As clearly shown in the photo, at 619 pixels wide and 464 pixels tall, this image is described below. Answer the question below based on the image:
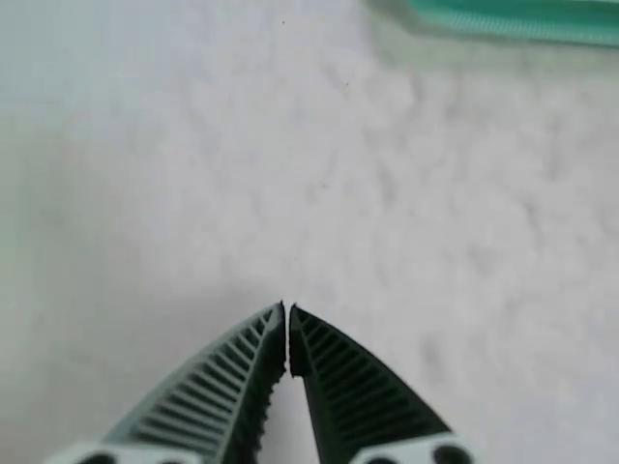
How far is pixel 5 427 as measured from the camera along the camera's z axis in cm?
16.3

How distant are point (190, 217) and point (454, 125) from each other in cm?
11.7

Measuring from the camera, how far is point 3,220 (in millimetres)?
180

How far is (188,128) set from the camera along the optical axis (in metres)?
0.184

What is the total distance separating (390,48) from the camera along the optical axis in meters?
0.188

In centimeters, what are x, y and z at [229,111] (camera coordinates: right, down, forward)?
(-3.4, -5.2, 18.5)

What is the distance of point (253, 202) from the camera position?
0.178m

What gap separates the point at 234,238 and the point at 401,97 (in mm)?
92

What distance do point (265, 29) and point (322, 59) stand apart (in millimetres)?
29

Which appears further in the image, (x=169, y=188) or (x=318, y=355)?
(x=169, y=188)

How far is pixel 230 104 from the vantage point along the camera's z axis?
18.5cm

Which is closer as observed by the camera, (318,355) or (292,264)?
(318,355)

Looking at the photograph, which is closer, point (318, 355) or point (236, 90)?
point (318, 355)

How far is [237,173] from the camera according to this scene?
180 millimetres

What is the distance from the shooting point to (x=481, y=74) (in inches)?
7.39

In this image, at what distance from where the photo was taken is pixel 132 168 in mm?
182

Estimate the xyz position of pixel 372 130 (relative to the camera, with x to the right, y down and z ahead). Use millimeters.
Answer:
(26, -44, 183)

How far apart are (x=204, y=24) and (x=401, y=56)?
8.7 centimetres

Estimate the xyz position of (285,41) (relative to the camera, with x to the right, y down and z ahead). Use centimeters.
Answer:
(-1.1, -8.3, 18.9)

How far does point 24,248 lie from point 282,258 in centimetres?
10.4

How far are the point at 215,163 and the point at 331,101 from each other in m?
0.055
